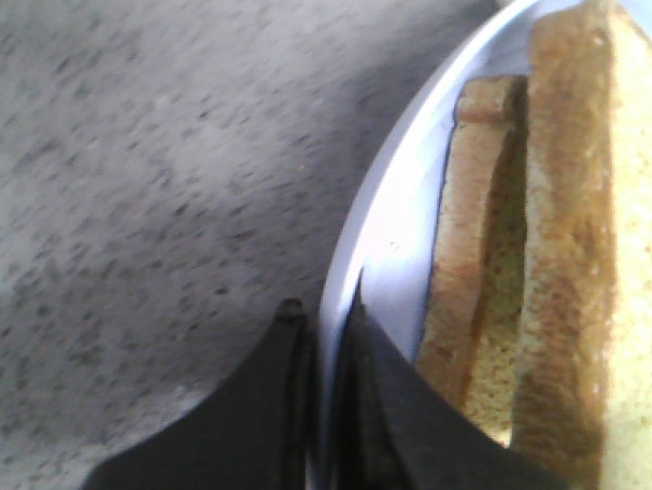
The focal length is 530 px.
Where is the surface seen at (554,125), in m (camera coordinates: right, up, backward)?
(0.049, 0.025, -0.111)

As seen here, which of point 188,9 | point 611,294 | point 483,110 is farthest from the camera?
point 188,9

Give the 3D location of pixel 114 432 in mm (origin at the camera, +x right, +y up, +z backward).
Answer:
(-58, -51, -150)

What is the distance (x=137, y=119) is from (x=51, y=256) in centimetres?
4.3

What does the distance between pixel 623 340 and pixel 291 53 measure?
11.9cm

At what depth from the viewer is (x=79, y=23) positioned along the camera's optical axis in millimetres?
137

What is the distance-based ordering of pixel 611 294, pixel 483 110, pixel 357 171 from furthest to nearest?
1. pixel 357 171
2. pixel 483 110
3. pixel 611 294

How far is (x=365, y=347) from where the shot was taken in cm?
8.8

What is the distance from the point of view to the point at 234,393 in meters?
0.073

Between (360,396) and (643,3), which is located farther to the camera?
(643,3)

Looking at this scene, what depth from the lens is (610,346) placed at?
100 mm

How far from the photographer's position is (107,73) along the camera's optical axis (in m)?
0.141

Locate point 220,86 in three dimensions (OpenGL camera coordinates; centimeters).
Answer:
(-3.1, 4.7, -15.4)

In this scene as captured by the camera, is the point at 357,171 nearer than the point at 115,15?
No

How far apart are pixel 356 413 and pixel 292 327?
0.86 inches

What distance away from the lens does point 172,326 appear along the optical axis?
0.153 meters

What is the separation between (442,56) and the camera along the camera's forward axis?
18.5cm

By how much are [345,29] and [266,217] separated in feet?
0.217

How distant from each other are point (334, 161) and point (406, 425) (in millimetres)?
115

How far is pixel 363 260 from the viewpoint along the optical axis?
0.100 metres

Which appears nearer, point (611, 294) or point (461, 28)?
point (611, 294)

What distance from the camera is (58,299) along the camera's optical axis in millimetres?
141

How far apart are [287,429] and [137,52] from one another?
11.7cm
